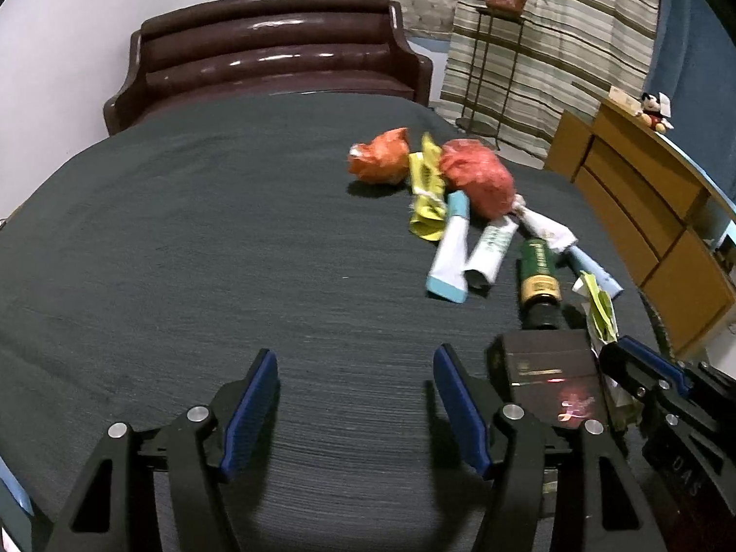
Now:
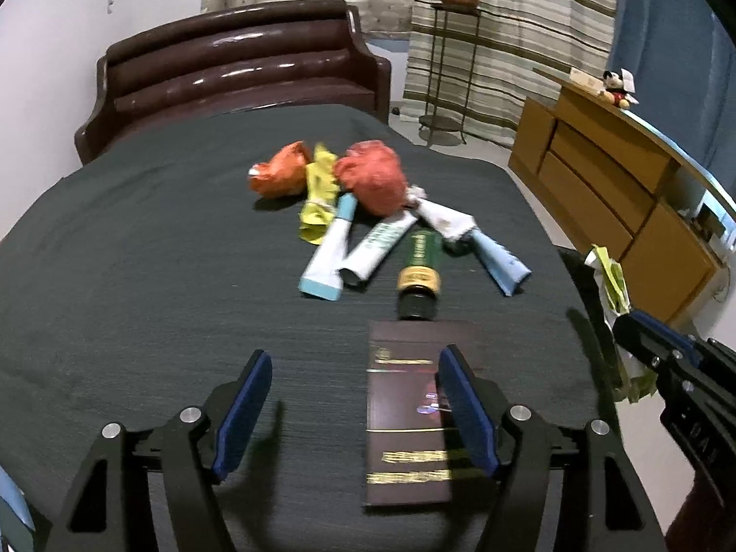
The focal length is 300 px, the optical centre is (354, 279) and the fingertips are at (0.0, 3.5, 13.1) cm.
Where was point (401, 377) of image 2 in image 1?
[540, 388]
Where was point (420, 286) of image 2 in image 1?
[547, 295]
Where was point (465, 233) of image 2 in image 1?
[568, 246]
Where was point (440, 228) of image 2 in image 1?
[545, 238]
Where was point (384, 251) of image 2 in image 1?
[502, 255]
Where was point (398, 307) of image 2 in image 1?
[524, 315]
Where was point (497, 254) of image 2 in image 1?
[594, 270]
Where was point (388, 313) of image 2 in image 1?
[513, 320]
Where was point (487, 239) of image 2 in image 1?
[583, 254]
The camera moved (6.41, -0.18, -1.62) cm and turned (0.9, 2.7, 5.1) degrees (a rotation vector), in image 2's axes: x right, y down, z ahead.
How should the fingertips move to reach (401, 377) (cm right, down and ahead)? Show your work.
Match in image 1: (540, 388)
Lens distortion: too large to triangulate
Depth by eye ≈ 11.7 cm
Right of the camera ≈ 1.9 cm
Down from the camera ≈ 4.0 cm
Offset = (right, down, depth) - fingertips = (1.9, 4.0, 11.7) - (0.0, 3.5, 13.1) = (1.9, 0.5, -1.4) cm
Would closing now pinch that exact spot? yes
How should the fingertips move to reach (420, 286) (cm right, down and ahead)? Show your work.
Match in image 1: (547, 295)
Lens distortion: too large to triangulate
Depth by eye ≈ 15.9 cm
Right of the camera = (x - centre x) * depth / focal length = (420 - 354) * 15.9 / 300 = 3.5 cm
Down from the camera = (y - centre y) * depth / focal length = (286 - 279) * 15.9 / 300 = 0.4 cm
Offset = (right, down, depth) - fingertips = (3.5, 0.4, 15.9) - (0.0, 3.5, 13.1) = (3.5, -3.1, 2.8) cm
Would closing now pinch that exact spot? no
